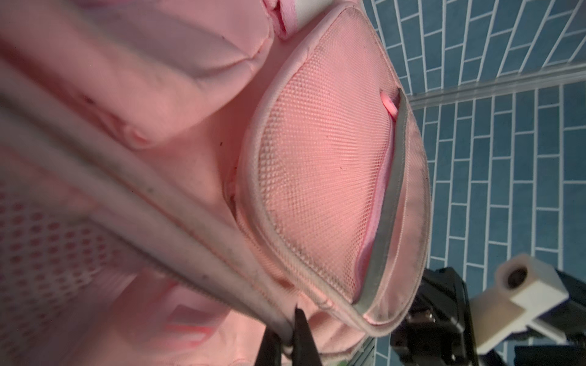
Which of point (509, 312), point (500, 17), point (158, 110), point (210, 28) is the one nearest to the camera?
point (158, 110)

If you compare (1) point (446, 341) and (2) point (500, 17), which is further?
(2) point (500, 17)

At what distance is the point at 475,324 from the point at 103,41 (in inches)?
11.70

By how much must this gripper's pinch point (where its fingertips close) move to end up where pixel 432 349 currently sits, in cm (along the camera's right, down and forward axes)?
(13.4, 7.4, 8.9)

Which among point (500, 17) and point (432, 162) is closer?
point (500, 17)

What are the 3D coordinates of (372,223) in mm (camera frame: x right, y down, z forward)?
(59, 15, 139)

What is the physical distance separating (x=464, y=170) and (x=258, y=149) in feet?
2.513

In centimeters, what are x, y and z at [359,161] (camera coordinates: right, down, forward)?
(5.0, -2.4, 13.8)

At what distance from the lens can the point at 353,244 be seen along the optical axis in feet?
0.379

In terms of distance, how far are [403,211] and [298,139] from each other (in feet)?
0.414

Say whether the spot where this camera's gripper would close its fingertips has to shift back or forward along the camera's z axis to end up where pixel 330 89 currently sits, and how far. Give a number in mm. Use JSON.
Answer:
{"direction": "forward", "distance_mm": 26}

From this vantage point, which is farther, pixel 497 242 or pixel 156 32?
pixel 497 242

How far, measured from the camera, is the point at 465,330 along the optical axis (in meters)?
0.187

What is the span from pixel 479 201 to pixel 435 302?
57.5cm

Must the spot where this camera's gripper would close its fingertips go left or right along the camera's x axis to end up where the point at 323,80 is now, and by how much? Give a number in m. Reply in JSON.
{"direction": "right", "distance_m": 0.023}

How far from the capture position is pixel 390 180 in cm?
16.8

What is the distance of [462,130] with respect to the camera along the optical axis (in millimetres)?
628

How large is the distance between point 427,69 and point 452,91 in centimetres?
13.1

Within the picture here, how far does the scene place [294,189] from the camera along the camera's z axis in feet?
0.293

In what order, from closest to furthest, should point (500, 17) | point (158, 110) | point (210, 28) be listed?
point (158, 110), point (210, 28), point (500, 17)

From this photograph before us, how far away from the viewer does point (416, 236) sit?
180 millimetres

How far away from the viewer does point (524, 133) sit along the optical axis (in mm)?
549

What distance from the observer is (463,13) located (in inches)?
17.19

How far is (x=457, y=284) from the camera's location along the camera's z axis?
0.210 metres

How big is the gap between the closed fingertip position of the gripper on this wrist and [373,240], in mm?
76

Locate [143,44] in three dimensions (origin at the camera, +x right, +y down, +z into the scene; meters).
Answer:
(-0.043, -0.044, 0.062)

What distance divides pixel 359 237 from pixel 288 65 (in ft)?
0.309
